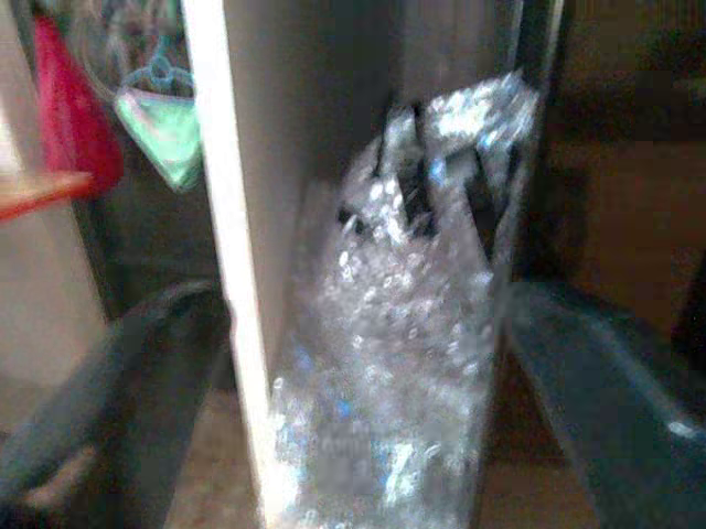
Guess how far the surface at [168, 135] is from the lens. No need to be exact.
about 68 cm
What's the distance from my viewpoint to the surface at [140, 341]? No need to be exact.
about 7 cm
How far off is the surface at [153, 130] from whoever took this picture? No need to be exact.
about 69 cm
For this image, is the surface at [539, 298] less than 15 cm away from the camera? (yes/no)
yes
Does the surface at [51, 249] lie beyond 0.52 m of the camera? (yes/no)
yes
